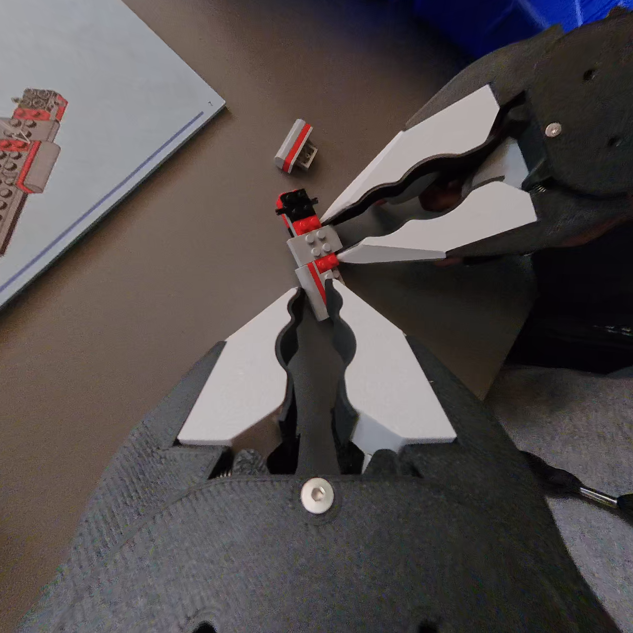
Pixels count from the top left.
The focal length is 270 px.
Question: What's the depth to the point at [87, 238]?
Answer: I'd say 112 mm.

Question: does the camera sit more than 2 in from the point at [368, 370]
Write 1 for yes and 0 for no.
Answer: 1

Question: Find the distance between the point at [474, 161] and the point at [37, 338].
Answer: It's about 216 mm.

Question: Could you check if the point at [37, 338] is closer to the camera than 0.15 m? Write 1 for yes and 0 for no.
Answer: 1

